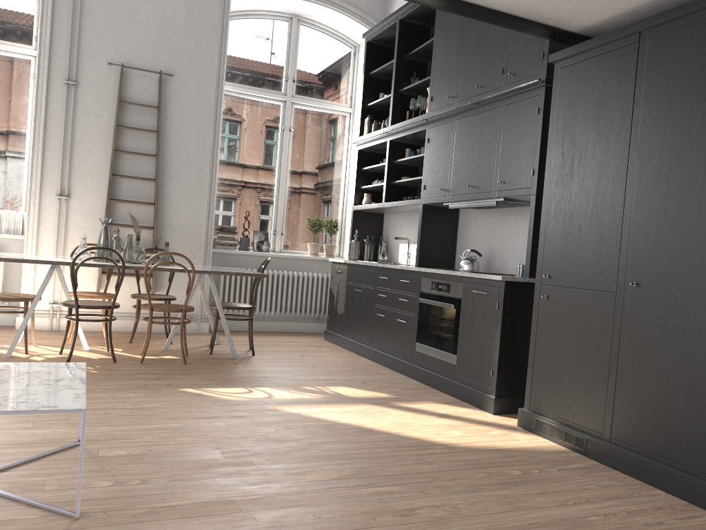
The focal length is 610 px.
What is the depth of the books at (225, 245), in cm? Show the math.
Edges: (213, 245), (237, 245)
Actual size ~ 28.6 cm
Size in pixels = 237 - 213 = 24 px
Distance from the camera = focal length * actual size / size in pixels = 610 * 28.6 / 24 = 726.9 cm
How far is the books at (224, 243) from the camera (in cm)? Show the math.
Edges: (213, 242), (238, 243)
Actual size ~ 29.2 cm
Size in pixels = sqrt((238 - 213)**2 + (243 - 242)**2) = 25 px
Distance from the camera = focal length * actual size / size in pixels = 610 * 29.2 / 25 = 712.5 cm
